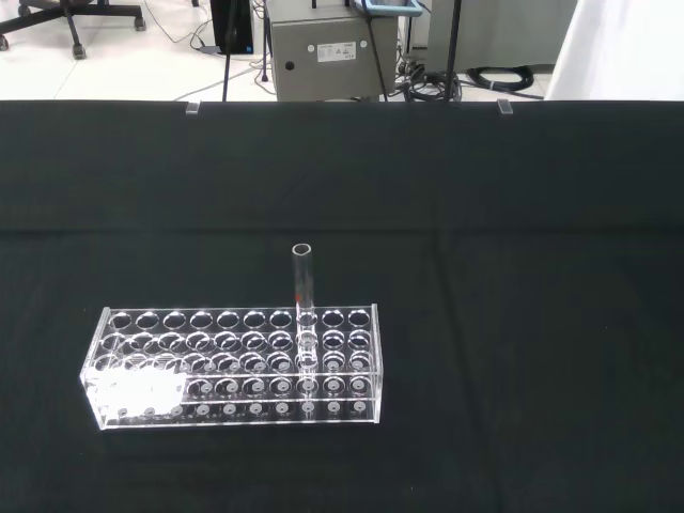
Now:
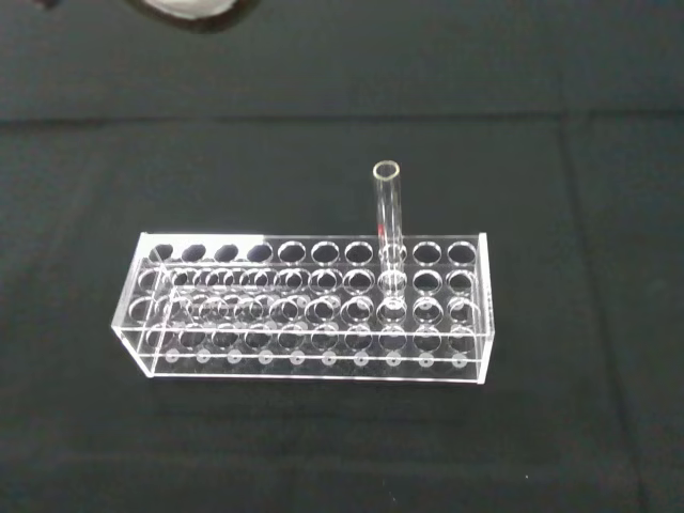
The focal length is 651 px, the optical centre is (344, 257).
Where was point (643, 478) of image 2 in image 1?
[500, 487]
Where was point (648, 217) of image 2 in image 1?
[499, 303]
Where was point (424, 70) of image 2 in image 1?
[330, 197]
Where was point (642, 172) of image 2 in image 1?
[494, 271]
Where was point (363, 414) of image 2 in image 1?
[284, 451]
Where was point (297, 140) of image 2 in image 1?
[228, 247]
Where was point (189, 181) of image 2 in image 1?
[136, 277]
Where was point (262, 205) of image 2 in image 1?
[199, 296]
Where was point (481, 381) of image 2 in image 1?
[377, 420]
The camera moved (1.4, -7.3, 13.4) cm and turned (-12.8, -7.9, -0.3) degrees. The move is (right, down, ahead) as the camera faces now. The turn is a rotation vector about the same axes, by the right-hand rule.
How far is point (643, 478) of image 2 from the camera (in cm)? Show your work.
Match in image 1: (500, 487)
Lens distortion: small
With the camera's turn undone = (500, 487) rotated by (12.8, 7.9, 0.3) degrees = (587, 340)
Shift in y = 340 - 478 = -138 px
Pixels from centre = 340 - 257 = 83 px
Depth = (focal length × move down - pixels from centre × move ahead) / shift = (651 × (-7.3) - 83 × 13.4) / (-138) = (-4752.3 - 1112.2) / (-138) = -5864.5 / (-138) = 42.5 cm
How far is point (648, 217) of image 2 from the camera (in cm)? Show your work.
Match in image 1: (499, 303)
Lens distortion: small
With the camera's turn undone = (499, 303) rotated by (12.8, 7.9, 0.3) degrees = (600, 156)
Shift in y = 156 - 217 = -61 px
Pixels from centre = 156 - 257 = -101 px
Depth = (focal length × move down - pixels from centre × move ahead) / shift = (651 × (-7.3) - (-101) × 13.4) / (-61) = (-4752.3 - (-1353.4)) / (-61) = -3398.9 / (-61) = 55.7 cm
